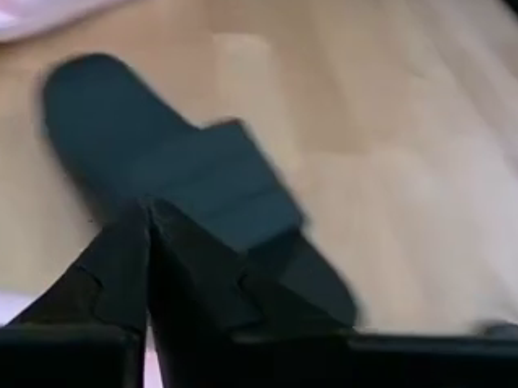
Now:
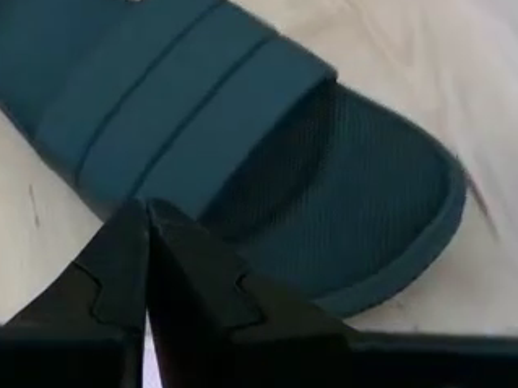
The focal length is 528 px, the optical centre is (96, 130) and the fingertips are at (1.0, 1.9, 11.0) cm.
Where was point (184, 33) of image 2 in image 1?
[221, 163]
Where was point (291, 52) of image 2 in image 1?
[287, 202]
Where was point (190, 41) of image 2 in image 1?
[224, 170]
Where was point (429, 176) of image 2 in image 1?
[343, 309]
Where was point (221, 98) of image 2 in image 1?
[239, 210]
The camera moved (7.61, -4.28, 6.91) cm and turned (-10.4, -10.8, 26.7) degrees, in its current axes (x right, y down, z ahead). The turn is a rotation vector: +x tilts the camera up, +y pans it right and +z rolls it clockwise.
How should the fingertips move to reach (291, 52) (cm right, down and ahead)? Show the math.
In image 1: (287, 202)
Lens distortion: small
With the camera's turn undone = (287, 202) rotated by (10.4, 10.8, -26.7) degrees = (399, -16)
Shift in x = 399 − 291 = 108 px
Pixels from centre = 399 − 96 = 303 px
Depth = (focal length × move right − pixels from centre × move ahead) ÷ shift = (528 × 7.61 − 303 × 6.91) ÷ 108 = (4018.08 − 2093.73) ÷ 108 = 1924.35 ÷ 108 = 17.8 cm
Right of the camera = (x − centre x) × depth ÷ focal length = (291 − 96) × 17.8 ÷ 528 = 6.6 cm
Down from the camera = (y − centre y) × depth ÷ focal length = (52 − 130) × 17.8 ÷ 528 = -2.6 cm
From the fingertips = (right, down, depth) − fingertips = (6.6, -2.6, 17.8) − (1.0, 1.9, 11.0) = (5.6, -4.5, 6.8) cm
Would closing now pinch that exact spot? no
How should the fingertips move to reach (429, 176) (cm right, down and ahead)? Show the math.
In image 1: (343, 309)
Lens distortion: small
With the camera's turn undone = (343, 309) rotated by (10.4, 10.8, -26.7) degrees = (506, 61)
Shift in y = 61 − 176 = -115 px
Pixels from centre = 61 − 130 = -69 px
Depth = (focal length × move down − pixels from centre × move ahead) ÷ shift = (528 × (-4.28) − (-69) × 6.91) ÷ (-115) = (-2259.84 − (-476.79)) ÷ (-115) = -1783.05 ÷ (-115) = 15.5 cm
Right of the camera = (x − centre x) × depth ÷ focal length = (429 − 96) × 15.5 ÷ 528 = 9.8 cm
Down from the camera = (y − centre y) × depth ÷ focal length = (176 − 130) × 15.5 ÷ 528 = 1.4 cm
From the fingertips = (right, down, depth) − fingertips = (9.8, 1.4, 15.5) − (1.0, 1.9, 11.0) = (8.8, -0.5, 4.5) cm
Would closing now pinch that exact spot? no
